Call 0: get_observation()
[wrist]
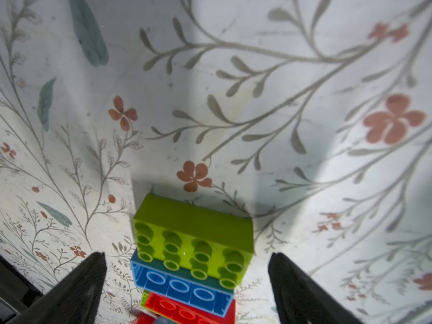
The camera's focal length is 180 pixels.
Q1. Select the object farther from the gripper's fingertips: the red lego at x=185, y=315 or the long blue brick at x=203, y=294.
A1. red lego

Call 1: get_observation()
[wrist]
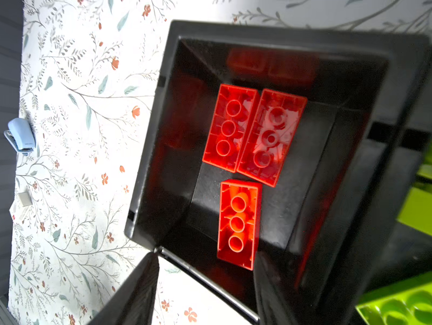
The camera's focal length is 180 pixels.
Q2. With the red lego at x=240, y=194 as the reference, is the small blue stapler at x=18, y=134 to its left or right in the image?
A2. left

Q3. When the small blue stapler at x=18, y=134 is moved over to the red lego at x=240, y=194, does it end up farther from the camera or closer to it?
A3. closer

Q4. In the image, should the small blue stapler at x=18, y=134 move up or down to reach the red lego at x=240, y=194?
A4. down

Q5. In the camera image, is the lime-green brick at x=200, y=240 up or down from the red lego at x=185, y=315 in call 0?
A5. up

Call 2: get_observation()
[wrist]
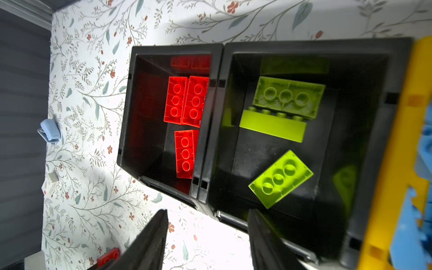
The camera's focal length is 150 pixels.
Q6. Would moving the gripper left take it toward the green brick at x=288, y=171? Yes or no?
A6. no

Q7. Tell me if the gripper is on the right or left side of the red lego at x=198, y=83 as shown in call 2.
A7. right

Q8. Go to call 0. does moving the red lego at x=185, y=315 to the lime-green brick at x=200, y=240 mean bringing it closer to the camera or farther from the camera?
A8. closer

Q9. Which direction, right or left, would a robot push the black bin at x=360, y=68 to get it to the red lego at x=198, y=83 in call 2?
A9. left

